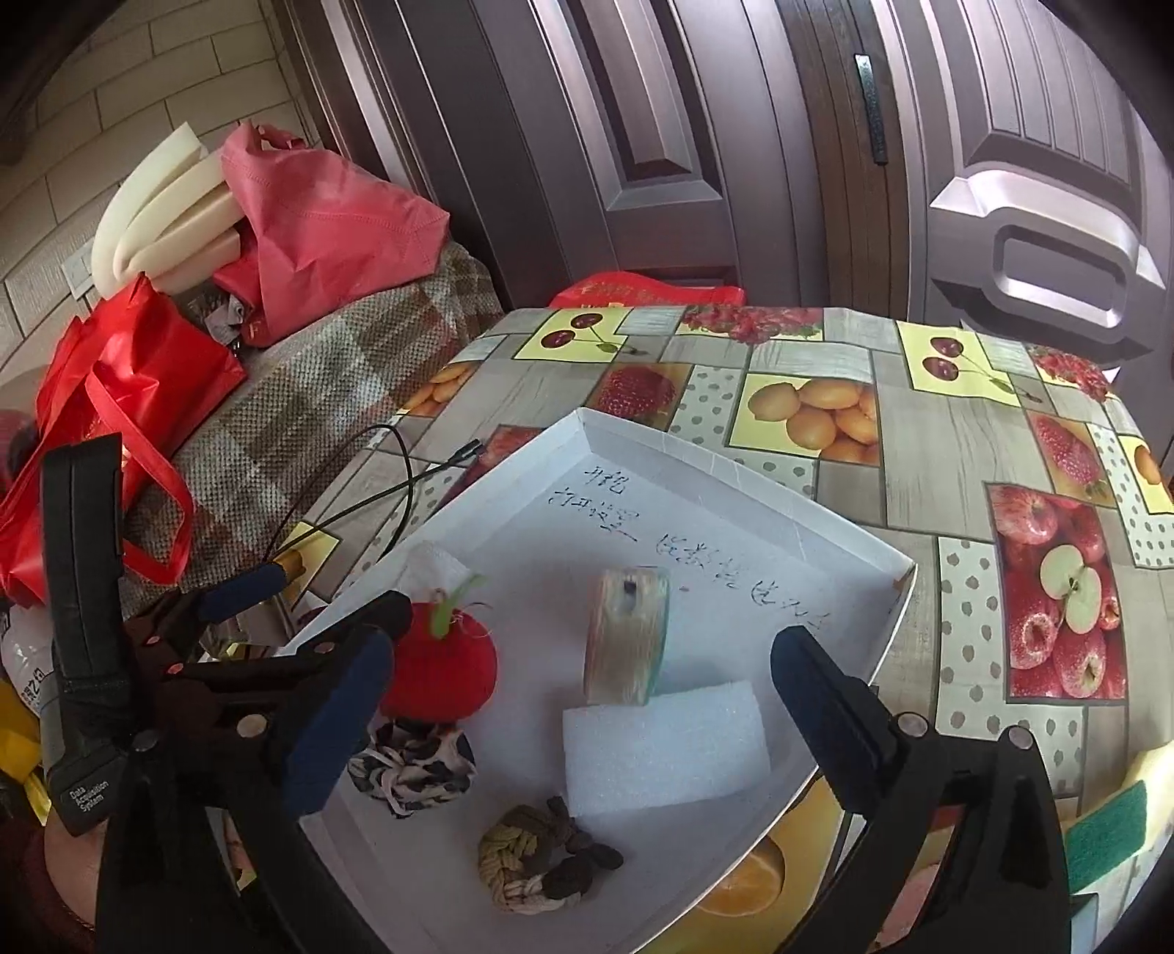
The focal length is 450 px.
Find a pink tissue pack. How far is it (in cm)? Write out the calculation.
Location: (624, 635)
Edge pixels: (588, 632), (665, 640)
Size in pixels = √((665 - 588)² + (640 - 632)²) = 77 px
Real size ≈ 3.1 cm
Depth = focal length · real size / size in pixels = 450 · 3.1 / 77 = 18.1 cm
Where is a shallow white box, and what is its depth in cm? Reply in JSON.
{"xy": [724, 539], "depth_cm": 26.1}
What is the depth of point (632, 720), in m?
0.183
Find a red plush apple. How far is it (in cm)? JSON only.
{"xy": [445, 672], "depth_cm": 19.0}
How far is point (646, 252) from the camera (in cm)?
71.5
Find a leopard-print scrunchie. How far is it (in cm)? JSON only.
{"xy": [412, 764], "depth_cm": 17.8}
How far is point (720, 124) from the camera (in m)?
0.475
